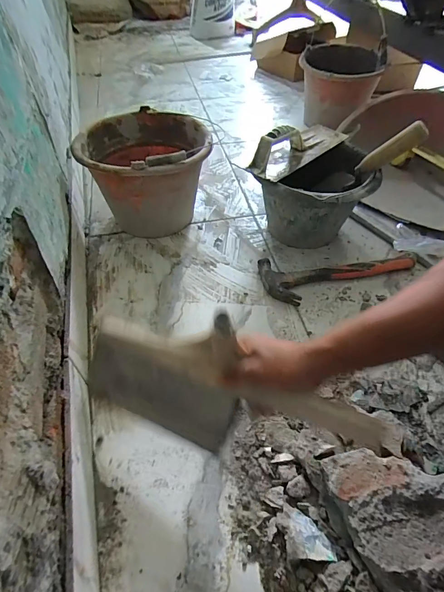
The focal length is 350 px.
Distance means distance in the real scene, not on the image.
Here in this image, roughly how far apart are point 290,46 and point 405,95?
2.410 ft

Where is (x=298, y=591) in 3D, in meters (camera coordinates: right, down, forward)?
(0.084, 0.323, 0.378)

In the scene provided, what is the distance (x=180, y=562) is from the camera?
410 mm

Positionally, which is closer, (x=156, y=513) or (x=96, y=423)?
(x=156, y=513)

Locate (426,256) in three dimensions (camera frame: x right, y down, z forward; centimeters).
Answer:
(43.7, -8.4, 74.0)

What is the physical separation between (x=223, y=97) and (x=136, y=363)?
1396 mm

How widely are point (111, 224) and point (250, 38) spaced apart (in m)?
2.016

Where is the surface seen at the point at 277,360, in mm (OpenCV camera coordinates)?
(60, 71, 377)

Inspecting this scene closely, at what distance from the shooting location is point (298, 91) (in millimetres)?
1562

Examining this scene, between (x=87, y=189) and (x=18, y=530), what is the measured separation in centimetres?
90.0

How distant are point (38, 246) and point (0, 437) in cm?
26.1

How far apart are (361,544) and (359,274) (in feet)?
1.558

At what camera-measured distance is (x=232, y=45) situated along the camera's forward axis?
6.785ft

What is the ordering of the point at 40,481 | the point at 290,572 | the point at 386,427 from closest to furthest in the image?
the point at 40,481 < the point at 290,572 < the point at 386,427

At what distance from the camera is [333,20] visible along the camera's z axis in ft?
5.572

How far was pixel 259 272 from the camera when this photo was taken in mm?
725

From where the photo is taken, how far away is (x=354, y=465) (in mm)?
436

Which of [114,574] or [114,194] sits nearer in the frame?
[114,574]

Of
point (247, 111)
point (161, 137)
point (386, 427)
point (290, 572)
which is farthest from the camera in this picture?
point (247, 111)

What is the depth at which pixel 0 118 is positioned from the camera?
442 mm

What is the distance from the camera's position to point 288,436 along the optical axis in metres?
0.488

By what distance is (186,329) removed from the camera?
636 millimetres

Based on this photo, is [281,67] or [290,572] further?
[281,67]
